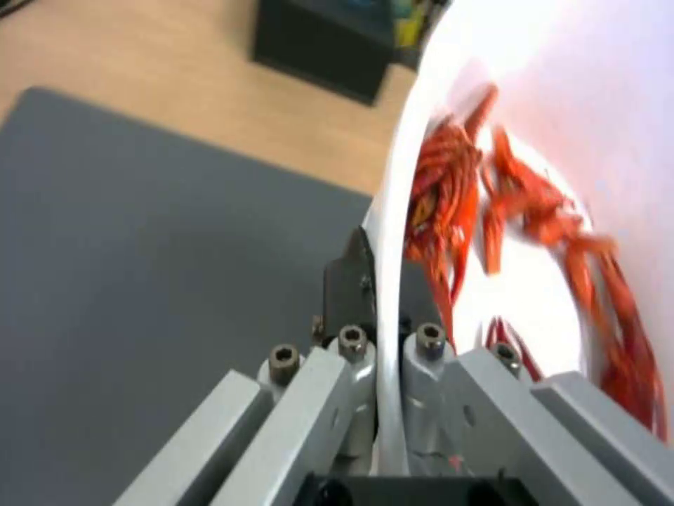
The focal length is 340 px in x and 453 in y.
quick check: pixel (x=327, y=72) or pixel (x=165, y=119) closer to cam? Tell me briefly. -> Pixel (x=165, y=119) is in front.
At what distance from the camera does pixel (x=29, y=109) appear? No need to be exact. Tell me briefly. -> About 365 mm.
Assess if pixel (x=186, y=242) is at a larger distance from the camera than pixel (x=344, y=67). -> No.
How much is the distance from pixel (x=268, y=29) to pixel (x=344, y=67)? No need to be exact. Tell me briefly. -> About 112 mm apart.
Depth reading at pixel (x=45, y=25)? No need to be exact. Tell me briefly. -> The camera is 417 mm from pixel (x=45, y=25).
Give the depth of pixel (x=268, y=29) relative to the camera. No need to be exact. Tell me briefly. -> Roughly 462 mm from the viewpoint.
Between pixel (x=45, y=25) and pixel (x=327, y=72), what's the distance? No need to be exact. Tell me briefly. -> Straight line: 356 mm.
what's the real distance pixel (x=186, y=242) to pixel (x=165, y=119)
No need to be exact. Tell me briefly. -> Roughly 138 mm.
